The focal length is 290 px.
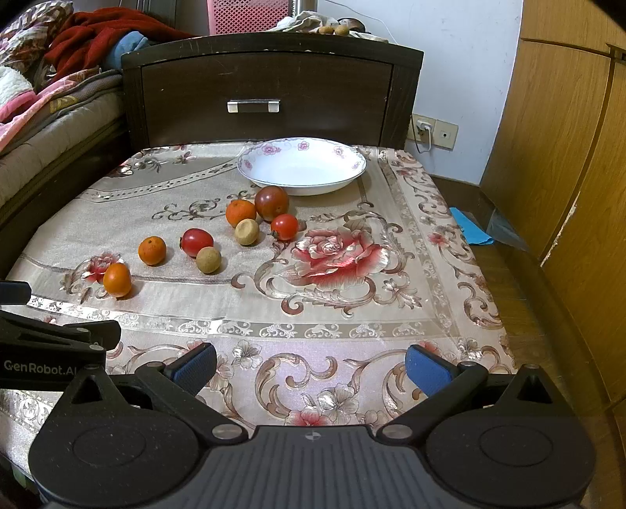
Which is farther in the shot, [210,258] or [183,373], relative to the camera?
[210,258]

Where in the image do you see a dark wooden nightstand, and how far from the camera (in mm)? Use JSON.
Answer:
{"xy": [269, 89], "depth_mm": 417}

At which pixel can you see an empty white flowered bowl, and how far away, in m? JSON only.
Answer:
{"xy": [301, 165], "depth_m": 0.435}

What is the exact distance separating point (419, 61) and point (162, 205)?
1.536 ft

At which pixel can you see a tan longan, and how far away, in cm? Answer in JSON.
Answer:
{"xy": [209, 259], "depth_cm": 26.6}

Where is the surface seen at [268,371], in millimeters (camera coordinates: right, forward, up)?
(-35, 207, -71)

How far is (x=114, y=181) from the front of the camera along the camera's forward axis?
396 mm

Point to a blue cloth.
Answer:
(469, 229)

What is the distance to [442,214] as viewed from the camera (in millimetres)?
367

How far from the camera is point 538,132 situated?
55.4cm

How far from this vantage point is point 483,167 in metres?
0.880

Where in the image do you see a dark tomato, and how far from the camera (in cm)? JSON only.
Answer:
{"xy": [271, 204], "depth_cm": 31.7}

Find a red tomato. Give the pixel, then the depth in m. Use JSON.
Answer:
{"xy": [197, 242], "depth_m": 0.277}

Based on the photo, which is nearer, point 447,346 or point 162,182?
point 447,346

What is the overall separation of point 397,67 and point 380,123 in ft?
0.370

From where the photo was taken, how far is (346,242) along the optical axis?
0.315m

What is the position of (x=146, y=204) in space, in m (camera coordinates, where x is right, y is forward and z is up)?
(-0.241, 0.357, 0.103)

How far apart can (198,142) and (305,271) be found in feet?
1.268

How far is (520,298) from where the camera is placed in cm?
66.3

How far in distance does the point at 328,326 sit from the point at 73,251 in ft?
1.082

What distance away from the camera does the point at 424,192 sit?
0.407 meters

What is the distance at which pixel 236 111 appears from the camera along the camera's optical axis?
42.9 cm

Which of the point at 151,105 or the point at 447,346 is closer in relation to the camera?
the point at 447,346
